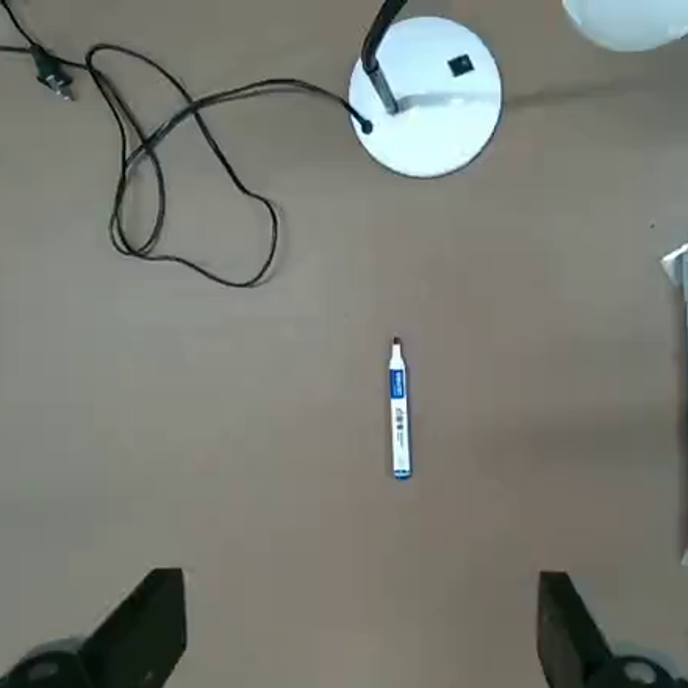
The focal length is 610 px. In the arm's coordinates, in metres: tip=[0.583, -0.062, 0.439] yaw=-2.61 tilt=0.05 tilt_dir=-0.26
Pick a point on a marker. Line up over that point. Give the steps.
Marker: pixel (396, 371)
Going straight down, the gripper lands at: (412, 395)
Offset right in the picture ≈ -0.015 m
Offset up in the picture ≈ 0.024 m
Picture right, in the arm's axes = (cos(yaw), sin(yaw)) = (cos(-2.61), sin(-2.61)) = (-0.862, -0.507)
Picture up, in the arm's axes = (-sin(yaw), cos(yaw)) = (0.507, -0.862)
Move = offset right · picture right + offset up · picture up = -0.015 · (-0.862, -0.507) + 0.024 · (0.507, -0.862) = (0.025, -0.013) m
Goal = tip + move = (0.583, -0.062) + (0.025, -0.013) = (0.608, -0.075) m
Distance to move = √(0.025² + (-0.013)²) = 0.028 m
Already lined up (within 0.02 m)? 0.028 ≥ 0.02, so no
